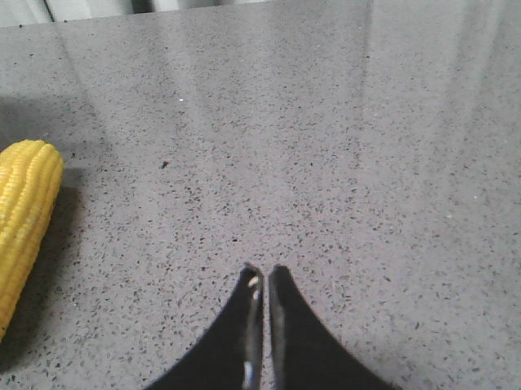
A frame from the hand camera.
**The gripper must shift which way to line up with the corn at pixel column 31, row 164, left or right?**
left

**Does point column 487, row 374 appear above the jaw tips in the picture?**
no

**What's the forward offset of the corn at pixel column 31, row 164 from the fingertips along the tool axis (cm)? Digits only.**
14.8

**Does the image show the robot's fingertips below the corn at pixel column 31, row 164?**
yes

